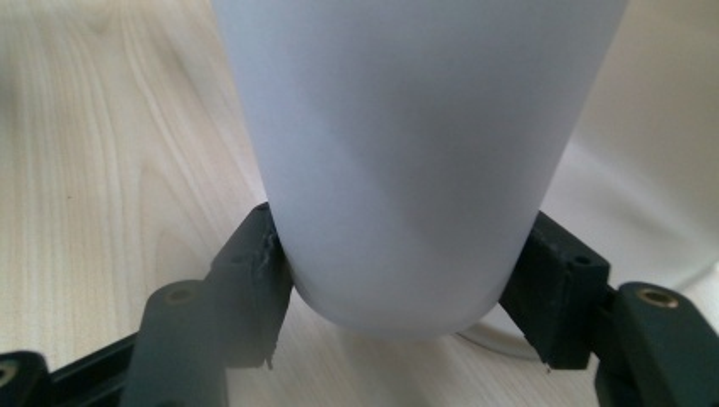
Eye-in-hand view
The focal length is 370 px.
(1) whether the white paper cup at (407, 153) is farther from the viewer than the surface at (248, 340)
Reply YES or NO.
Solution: NO
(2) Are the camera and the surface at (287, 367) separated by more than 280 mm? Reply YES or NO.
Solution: NO
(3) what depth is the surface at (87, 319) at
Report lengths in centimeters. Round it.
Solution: 12
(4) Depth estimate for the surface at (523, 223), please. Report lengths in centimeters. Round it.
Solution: 6
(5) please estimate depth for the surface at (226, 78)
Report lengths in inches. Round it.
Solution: 9
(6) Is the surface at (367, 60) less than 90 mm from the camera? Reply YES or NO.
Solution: YES
